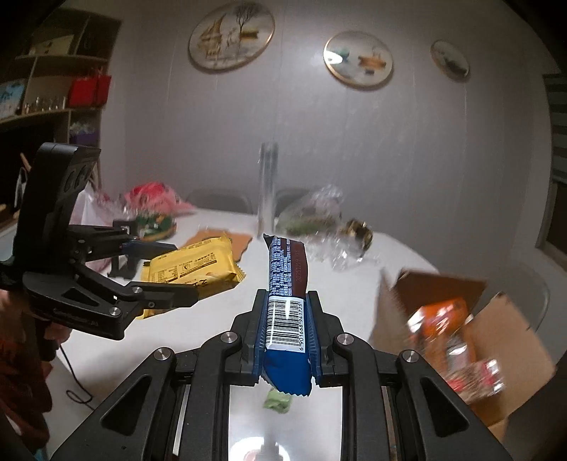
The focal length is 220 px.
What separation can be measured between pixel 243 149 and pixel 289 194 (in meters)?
0.399

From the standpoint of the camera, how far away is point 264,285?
0.463 m

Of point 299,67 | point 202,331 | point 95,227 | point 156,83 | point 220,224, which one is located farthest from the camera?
point 156,83

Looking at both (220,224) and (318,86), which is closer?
(220,224)

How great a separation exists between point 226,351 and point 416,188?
4.476 ft

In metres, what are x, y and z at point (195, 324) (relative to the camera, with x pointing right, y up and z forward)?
(-0.150, -0.141, 0.333)

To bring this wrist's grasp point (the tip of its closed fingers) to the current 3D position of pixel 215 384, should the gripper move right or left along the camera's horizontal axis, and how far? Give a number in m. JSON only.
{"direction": "left", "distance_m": 0.022}

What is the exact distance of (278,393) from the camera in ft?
0.735

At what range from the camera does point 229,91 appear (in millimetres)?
1057

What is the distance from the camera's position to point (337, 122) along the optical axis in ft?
3.444

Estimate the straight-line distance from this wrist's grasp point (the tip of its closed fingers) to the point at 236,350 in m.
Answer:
0.058

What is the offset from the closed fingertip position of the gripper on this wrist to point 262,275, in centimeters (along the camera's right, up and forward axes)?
(-5.0, -4.0, 37.4)

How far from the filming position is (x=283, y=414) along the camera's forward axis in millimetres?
204

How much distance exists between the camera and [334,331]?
0.088m

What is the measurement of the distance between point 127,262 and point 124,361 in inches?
12.30

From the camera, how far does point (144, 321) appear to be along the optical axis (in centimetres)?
31.4

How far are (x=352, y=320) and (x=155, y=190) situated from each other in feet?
2.656

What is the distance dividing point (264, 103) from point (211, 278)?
1.227 metres

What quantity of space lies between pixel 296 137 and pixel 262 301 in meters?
1.190

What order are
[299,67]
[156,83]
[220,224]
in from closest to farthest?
[220,224], [299,67], [156,83]

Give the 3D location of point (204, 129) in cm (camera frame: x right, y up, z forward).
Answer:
(-49.4, 70.7, 117.4)

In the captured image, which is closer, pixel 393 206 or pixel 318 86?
pixel 318 86

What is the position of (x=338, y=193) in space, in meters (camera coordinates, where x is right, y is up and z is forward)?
(0.168, 0.145, 0.634)

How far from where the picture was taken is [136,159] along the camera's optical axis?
1314 millimetres

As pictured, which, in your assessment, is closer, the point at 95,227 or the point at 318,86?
the point at 95,227

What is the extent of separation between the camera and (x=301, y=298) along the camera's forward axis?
117 millimetres

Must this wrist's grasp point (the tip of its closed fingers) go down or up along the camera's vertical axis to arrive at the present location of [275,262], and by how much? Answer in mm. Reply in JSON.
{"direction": "up", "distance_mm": 23}
